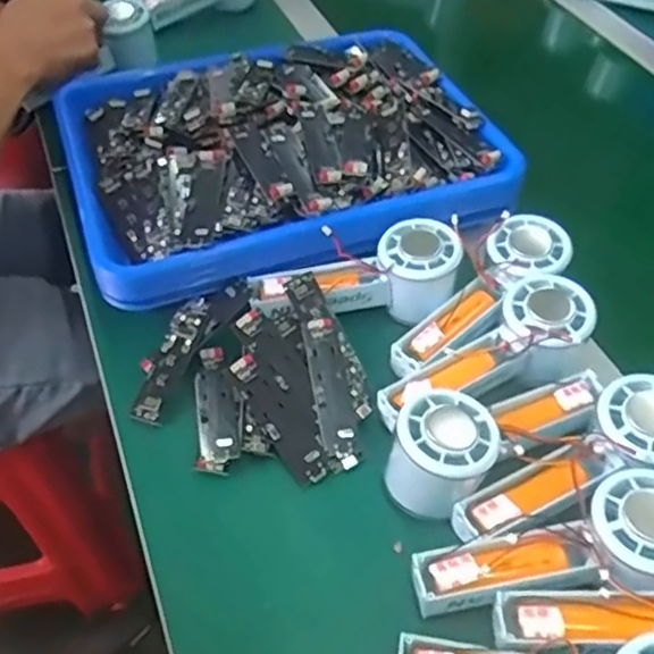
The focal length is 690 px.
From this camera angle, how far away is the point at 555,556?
0.365 meters

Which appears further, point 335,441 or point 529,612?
point 335,441

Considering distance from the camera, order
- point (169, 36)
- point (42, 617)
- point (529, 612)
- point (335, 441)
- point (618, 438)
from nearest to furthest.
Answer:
point (529, 612) → point (618, 438) → point (335, 441) → point (169, 36) → point (42, 617)

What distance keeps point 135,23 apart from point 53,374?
35.8cm

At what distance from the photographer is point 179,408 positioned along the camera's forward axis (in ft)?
1.486

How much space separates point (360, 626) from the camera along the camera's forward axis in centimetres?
37.3

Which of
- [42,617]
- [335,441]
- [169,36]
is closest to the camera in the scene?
[335,441]

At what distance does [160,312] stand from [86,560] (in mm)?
657

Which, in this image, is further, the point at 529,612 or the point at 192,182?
the point at 192,182

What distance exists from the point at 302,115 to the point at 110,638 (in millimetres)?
835

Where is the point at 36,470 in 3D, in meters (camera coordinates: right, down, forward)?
(-0.371, 0.184, 0.886)

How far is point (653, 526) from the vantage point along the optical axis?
35.2 centimetres

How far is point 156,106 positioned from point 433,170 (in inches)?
9.47

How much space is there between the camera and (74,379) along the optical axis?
0.714 metres

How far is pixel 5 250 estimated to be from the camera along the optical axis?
881 millimetres

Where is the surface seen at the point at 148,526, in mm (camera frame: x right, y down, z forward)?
(-105, 117, 406)

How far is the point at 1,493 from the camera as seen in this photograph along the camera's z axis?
2.846 ft

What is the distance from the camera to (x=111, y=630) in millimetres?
1019

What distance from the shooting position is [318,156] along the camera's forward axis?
52.2 cm

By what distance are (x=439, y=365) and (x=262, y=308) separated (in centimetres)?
12.8

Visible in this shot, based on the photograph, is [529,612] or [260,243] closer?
[529,612]

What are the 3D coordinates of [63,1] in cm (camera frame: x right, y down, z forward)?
(-23.4, -28.9, 61.5)

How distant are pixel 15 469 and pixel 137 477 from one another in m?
0.521
